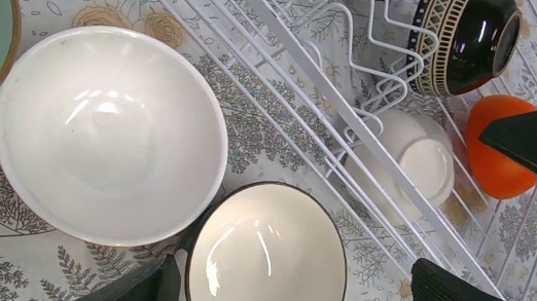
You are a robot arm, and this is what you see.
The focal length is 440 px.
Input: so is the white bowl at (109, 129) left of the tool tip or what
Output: yes
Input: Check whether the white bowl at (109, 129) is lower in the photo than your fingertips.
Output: No.
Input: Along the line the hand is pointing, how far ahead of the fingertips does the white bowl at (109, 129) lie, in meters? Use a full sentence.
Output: The forward offset of the white bowl at (109, 129) from the gripper's fingertips along the approach axis is 0.129 m.
